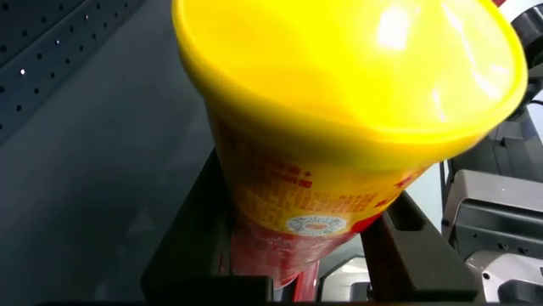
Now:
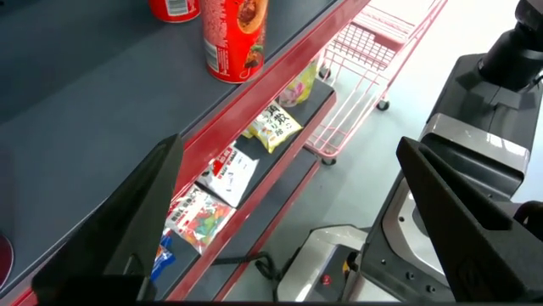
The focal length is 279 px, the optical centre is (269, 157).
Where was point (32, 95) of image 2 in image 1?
out of view
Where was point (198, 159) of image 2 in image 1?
out of view
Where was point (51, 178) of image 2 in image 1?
out of view
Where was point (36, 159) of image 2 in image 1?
out of view
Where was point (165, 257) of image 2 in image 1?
out of view
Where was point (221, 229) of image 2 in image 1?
out of view
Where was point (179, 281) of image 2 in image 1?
out of view
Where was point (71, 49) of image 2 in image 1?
out of view
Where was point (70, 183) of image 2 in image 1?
out of view
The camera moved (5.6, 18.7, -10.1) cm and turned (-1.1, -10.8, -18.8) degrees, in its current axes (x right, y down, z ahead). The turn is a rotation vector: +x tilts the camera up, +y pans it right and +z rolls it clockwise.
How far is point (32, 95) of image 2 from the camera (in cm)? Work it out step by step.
Same point in image 1: out of view, so can't triangulate
Depth ≈ 29.0 cm
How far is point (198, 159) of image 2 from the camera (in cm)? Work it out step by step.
Same point in image 1: out of view, so can't triangulate
Depth ≈ 29.0 cm
